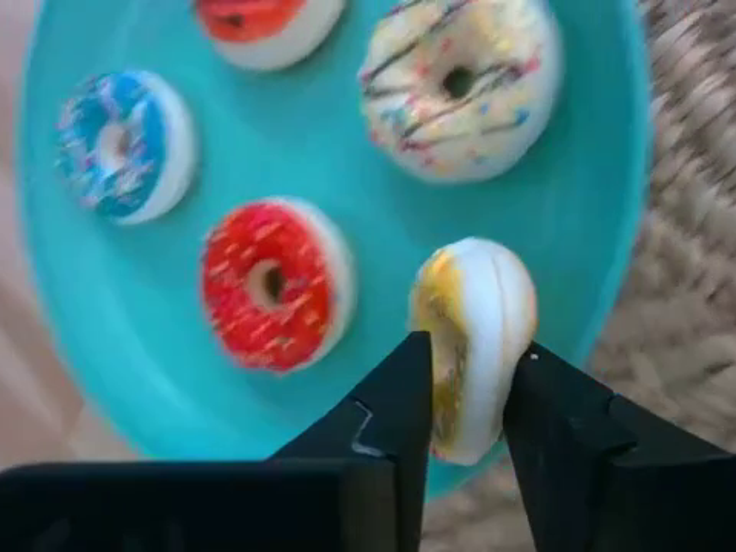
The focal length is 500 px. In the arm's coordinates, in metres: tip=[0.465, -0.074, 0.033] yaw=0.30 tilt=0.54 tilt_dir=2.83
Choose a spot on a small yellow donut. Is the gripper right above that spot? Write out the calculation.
Small yellow donut: at (469, 331)
Spot straight below the gripper: (474, 357)
Offset right in the picture ≈ 0.005 m
Offset up in the picture ≈ 0.008 m
Picture right, in the arm's axes = (cos(yaw), sin(yaw)) = (cos(0.30), sin(0.30)) = (0.955, 0.296)
Picture up, in the arm's axes = (-sin(yaw), cos(yaw)) = (-0.296, 0.955)
Move = offset right * picture right + offset up * picture up = 0.005 * (0.955, 0.296) + 0.008 * (-0.296, 0.955) = (0.002, 0.009) m
Goal = tip + move = (0.465, -0.074) + (0.002, 0.009) = (0.467, -0.065) m
Length of the move = sqrt(0.002^2 + 0.009^2) = 0.009 m
Lined up (within 0.02 m)? 0.009 < 0.02, so yes
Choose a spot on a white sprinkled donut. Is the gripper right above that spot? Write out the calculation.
White sprinkled donut: at (460, 85)
Spot straight below the gripper: (474, 357)
Offset right in the picture ≈ -0.008 m
Offset up in the picture ≈ 0.062 m
Picture right, in the arm's axes = (cos(yaw), sin(yaw)) = (cos(0.30), sin(0.30)) = (0.955, 0.296)
Picture up, in the arm's axes = (-sin(yaw), cos(yaw)) = (-0.296, 0.955)
Move = offset right * picture right + offset up * picture up = -0.008 * (0.955, 0.296) + 0.062 * (-0.296, 0.955) = (-0.026, 0.057) m
Goal = tip + move = (0.465, -0.074) + (-0.026, 0.057) = (0.439, -0.017) m
Length of the move = sqrt((-0.026)^2 + 0.057^2) = 0.063 m
Lined up (within 0.02 m)? 0.063 >= 0.02, so no
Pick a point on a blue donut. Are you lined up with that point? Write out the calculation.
Blue donut: at (123, 143)
Spot straight below the gripper: (474, 357)
Offset right in the picture ≈ -0.121 m
Offset up in the picture ≈ 0.056 m
Picture right, in the arm's axes = (cos(yaw), sin(yaw)) = (cos(0.30), sin(0.30)) = (0.955, 0.296)
Picture up, in the arm's axes = (-sin(yaw), cos(yaw)) = (-0.296, 0.955)
Move = offset right * picture right + offset up * picture up = -0.121 * (0.955, 0.296) + 0.056 * (-0.296, 0.955) = (-0.132, 0.018) m
Goal = tip + move = (0.465, -0.074) + (-0.132, 0.018) = (0.333, -0.056) m
Length of the move = sqrt((-0.132)^2 + 0.018^2) = 0.133 m
Lined up (within 0.02 m)? 0.133 >= 0.02, so no
